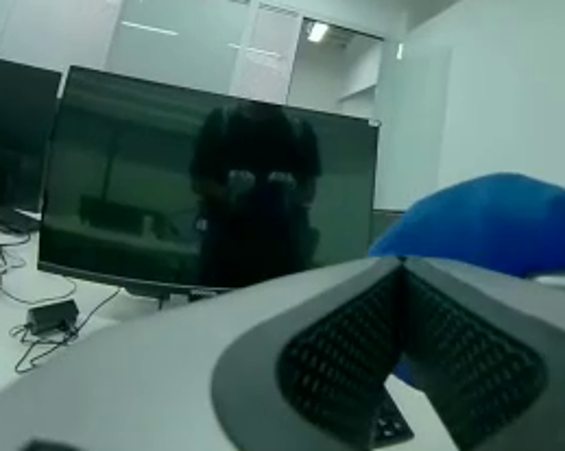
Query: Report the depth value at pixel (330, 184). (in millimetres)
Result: 653
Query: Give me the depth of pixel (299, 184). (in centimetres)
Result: 64.4
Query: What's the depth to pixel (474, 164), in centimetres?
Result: 183.8
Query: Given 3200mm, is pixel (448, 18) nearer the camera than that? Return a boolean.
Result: True
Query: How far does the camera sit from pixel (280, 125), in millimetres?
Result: 622
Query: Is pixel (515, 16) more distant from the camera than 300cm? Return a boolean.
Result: False
